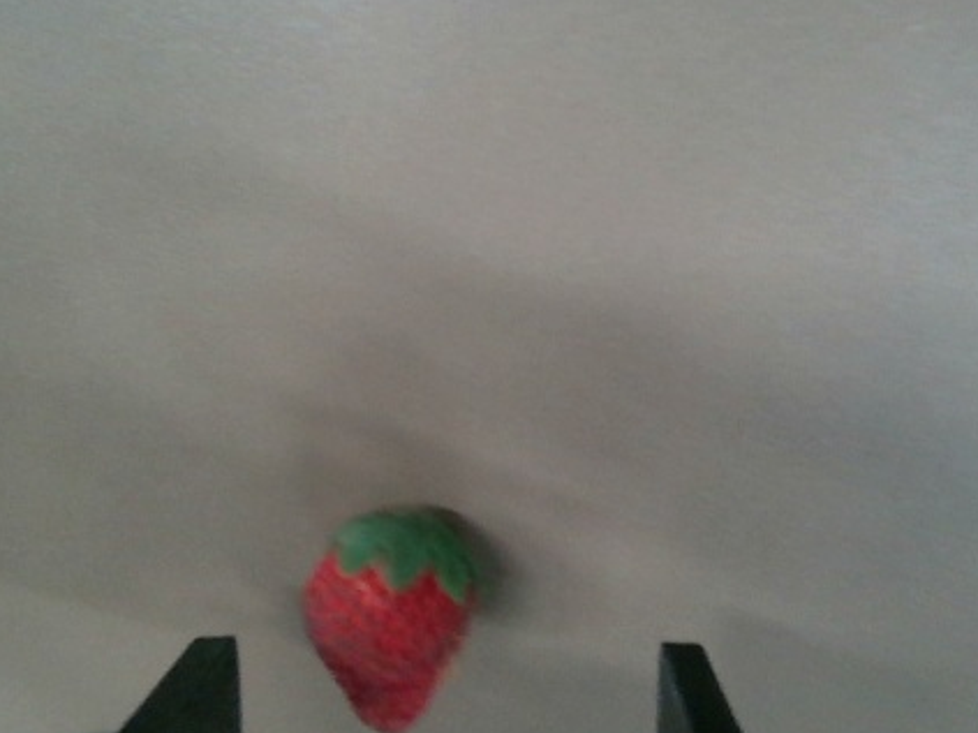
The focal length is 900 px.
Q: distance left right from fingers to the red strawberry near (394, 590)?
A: Left 0.010 meters
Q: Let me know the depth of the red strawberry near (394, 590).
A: About 0.156 meters
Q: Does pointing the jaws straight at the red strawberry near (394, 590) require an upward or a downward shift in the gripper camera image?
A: Up
